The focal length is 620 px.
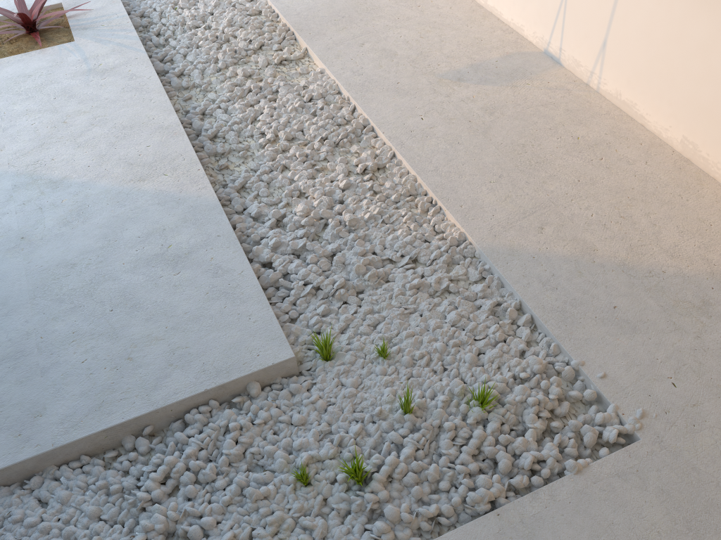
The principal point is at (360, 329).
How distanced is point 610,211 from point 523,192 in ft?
1.15

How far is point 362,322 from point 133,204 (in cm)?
111

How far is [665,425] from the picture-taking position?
1.88m

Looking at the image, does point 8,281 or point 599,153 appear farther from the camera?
point 599,153

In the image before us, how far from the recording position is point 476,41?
11.1ft

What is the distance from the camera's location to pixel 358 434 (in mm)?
1908

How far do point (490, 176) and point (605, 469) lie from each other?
4.51 feet

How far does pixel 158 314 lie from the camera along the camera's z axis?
2.16 metres

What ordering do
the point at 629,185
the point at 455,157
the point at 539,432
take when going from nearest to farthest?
the point at 539,432, the point at 629,185, the point at 455,157

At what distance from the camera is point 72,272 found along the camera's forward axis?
2312 millimetres

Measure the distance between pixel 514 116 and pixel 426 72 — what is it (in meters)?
0.58

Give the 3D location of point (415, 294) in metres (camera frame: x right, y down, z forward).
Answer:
(0.20, -0.13, 2.29)

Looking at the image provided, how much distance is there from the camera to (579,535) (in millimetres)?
1681

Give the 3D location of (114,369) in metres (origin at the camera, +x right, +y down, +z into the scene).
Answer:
(-0.80, 0.13, 2.02)

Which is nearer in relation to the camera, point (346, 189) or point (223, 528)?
point (223, 528)

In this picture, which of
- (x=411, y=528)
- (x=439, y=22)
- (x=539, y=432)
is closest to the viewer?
(x=411, y=528)

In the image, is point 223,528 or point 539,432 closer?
point 223,528

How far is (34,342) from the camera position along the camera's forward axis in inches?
83.0

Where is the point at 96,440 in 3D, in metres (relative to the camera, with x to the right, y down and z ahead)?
(-0.81, 0.34, 1.90)

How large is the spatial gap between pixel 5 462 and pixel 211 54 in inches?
99.8

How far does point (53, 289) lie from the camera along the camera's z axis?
2.26 meters

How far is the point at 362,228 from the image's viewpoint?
252 centimetres

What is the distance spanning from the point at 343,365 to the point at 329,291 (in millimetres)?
353
